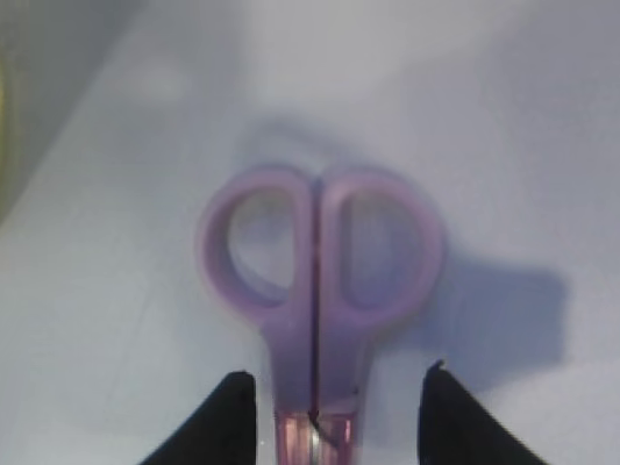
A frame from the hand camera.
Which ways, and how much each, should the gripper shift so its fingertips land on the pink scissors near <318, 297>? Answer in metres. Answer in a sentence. 0.004 m left, 0.019 m up and 0.017 m forward to get there.
